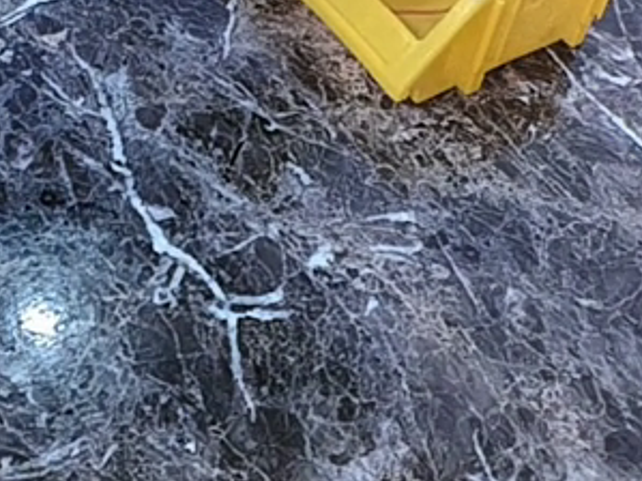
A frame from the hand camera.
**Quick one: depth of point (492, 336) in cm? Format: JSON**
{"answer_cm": 31}

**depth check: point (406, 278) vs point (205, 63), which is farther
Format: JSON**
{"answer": "point (205, 63)"}

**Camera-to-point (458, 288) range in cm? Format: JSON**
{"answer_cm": 32}

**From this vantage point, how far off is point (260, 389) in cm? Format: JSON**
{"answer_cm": 29}

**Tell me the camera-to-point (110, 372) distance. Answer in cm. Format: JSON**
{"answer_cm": 28}

